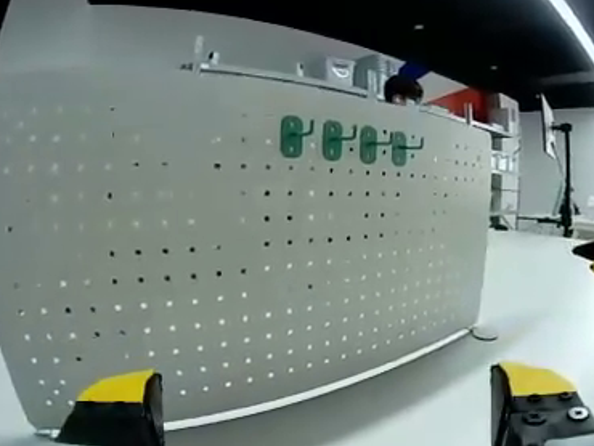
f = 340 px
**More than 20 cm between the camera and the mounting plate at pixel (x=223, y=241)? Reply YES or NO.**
YES

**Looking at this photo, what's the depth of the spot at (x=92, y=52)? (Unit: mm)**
2111 mm

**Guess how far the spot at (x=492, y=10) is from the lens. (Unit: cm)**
244.8 cm

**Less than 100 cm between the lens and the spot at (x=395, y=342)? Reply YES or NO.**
YES

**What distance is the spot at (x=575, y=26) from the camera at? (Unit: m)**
1.918 m

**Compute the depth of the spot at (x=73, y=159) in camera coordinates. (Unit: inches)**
9.8 in

